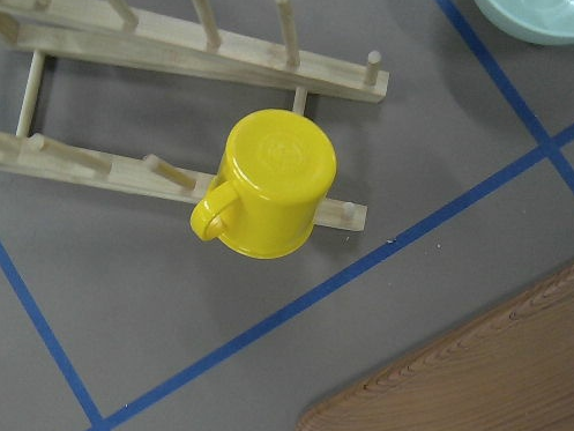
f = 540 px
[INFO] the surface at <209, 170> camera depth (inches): 16.4
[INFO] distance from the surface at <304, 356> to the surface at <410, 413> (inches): 3.4
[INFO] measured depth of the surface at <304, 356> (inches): 15.7
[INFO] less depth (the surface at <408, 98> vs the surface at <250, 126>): surface at <250, 126>
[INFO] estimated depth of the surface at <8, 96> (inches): 17.1
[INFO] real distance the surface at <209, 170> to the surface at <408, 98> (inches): 6.4
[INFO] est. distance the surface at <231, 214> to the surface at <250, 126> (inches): 2.2
